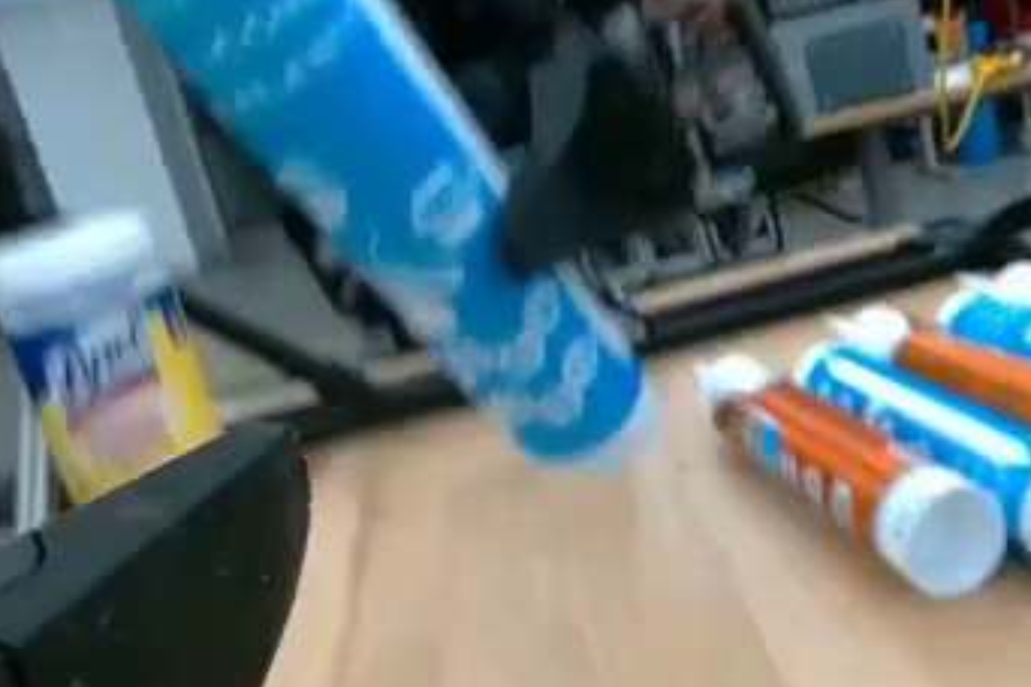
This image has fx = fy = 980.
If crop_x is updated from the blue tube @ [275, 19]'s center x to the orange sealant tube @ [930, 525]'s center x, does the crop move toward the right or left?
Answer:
right
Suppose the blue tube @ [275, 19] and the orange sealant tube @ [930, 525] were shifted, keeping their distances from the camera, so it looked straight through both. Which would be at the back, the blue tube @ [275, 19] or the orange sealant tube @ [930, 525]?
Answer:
the orange sealant tube
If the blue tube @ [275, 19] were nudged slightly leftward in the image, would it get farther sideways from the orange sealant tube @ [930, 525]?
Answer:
yes
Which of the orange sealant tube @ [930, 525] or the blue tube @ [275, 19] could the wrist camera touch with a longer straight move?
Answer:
the orange sealant tube
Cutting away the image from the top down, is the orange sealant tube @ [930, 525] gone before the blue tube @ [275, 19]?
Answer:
no
